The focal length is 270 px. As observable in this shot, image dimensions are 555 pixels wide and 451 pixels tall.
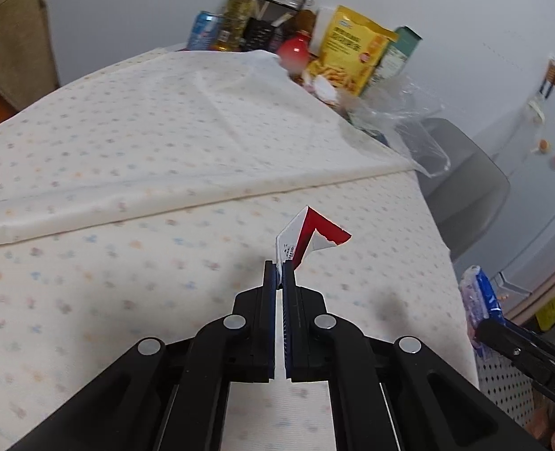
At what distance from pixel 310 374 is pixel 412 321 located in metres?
0.260

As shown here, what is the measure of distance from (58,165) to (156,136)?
0.127 m

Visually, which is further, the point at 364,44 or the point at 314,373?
the point at 364,44

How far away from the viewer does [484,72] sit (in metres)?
0.791

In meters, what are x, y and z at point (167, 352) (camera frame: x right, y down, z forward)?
(-0.032, 0.038, 0.070)

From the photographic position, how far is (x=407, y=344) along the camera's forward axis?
69 millimetres

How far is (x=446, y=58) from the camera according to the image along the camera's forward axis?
801 mm

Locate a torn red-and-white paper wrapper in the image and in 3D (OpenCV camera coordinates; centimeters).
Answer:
(308,238), at (1.8, 0.8, 15.6)

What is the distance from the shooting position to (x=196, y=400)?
0.169 feet

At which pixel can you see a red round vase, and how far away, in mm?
(296,55), 675 mm

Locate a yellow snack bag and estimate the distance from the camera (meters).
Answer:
(350, 48), 0.676 meters

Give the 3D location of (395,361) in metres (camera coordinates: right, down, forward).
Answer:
(0.033, 0.040, 0.066)

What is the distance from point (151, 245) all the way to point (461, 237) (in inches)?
30.08

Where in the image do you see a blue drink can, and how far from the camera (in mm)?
(204, 31), 529 mm

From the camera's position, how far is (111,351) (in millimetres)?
142

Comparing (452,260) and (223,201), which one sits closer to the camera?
(223,201)

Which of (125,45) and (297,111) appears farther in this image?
(125,45)

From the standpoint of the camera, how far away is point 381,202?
1.404 ft

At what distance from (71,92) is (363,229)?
0.460m

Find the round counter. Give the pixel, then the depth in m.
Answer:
(107, 253), 0.184 m

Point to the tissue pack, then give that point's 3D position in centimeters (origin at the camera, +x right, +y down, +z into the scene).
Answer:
(482, 306), at (15.3, 6.5, 15.7)

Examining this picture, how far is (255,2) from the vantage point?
608 mm

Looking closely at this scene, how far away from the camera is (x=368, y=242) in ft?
1.108
